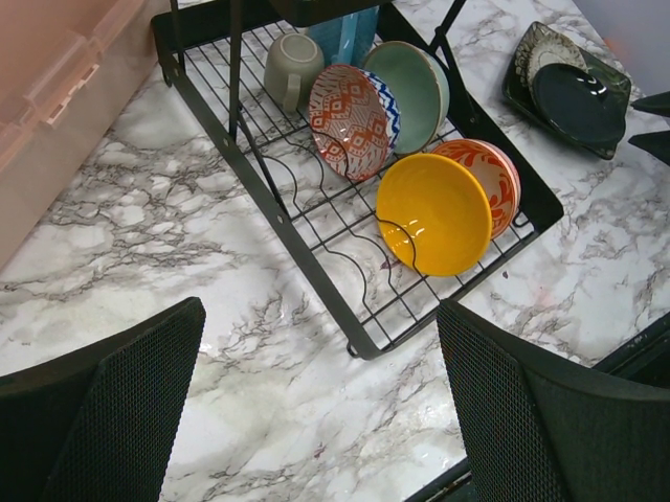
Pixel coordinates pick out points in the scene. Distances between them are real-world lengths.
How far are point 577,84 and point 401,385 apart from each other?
51.5 centimetres

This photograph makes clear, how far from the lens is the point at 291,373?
1.278ft

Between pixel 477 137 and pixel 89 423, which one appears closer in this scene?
pixel 89 423

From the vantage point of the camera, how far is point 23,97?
0.289 meters

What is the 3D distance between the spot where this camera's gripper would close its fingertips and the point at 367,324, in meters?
0.282

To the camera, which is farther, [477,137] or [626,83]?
[626,83]

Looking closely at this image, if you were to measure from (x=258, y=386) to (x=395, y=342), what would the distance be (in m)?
0.136

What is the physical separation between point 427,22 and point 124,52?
0.439 meters

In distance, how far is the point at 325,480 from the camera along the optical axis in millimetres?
365

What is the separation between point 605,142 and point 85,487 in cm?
67.7

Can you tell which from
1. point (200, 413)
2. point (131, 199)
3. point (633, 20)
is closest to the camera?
point (200, 413)

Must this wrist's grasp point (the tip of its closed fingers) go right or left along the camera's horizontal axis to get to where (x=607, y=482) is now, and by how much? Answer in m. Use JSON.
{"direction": "right", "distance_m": 0.046}

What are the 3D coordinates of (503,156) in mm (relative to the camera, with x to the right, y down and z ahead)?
(159, -96, 393)

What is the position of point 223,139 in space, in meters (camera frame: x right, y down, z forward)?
(-0.112, -0.114, 0.400)

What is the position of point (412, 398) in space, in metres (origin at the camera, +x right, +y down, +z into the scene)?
(0.075, 0.143, 0.409)

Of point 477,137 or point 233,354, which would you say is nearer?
point 233,354

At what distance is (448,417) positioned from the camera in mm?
412

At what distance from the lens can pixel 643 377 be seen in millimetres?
485

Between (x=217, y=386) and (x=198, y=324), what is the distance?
0.252 meters

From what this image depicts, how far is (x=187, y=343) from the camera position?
5.24 inches

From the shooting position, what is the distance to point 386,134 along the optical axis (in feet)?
1.262

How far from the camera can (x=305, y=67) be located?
42.7cm

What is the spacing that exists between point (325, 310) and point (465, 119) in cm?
28.9

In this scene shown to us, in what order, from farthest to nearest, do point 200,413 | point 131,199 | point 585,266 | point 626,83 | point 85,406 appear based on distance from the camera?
point 626,83
point 585,266
point 131,199
point 200,413
point 85,406

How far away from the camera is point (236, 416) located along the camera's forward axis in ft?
1.198

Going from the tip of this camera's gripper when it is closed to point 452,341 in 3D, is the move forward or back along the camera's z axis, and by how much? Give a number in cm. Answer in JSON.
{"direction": "back", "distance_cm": 2.1}

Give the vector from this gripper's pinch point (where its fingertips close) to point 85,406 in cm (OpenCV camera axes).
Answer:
(-4.3, 1.1, -6.9)
